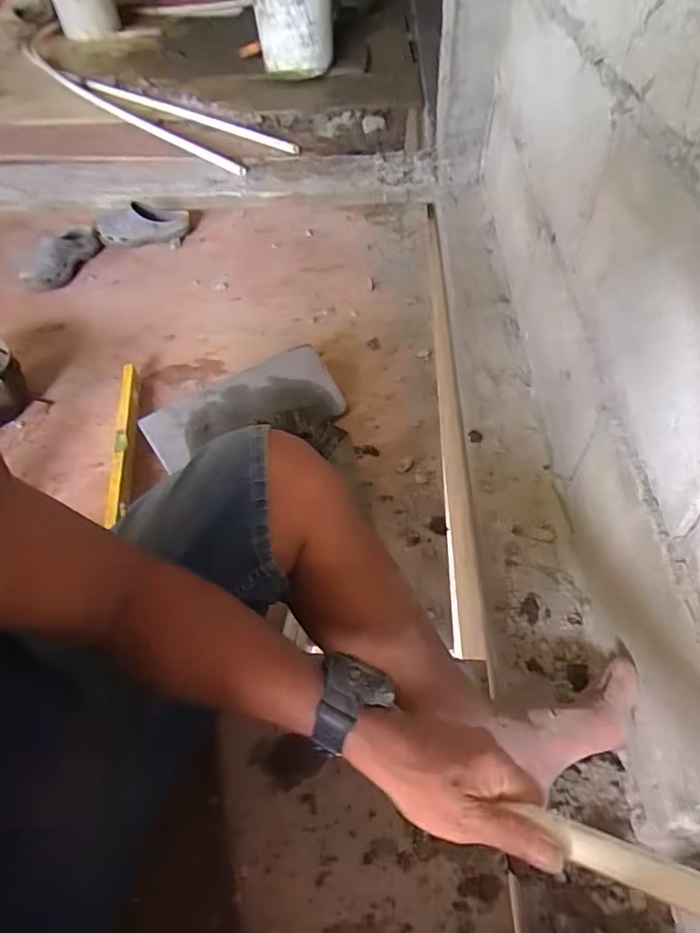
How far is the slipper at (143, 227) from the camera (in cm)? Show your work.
Edges: (94, 224), (191, 224)
True span parallel to the image plane ≈ 25.0 cm
Span in the image = 191 - 94 = 97 px
Focal length ≈ 550 px
Depth = focal length * true span / span in the image = 550 * 25.0 / 97 = 141.8 cm
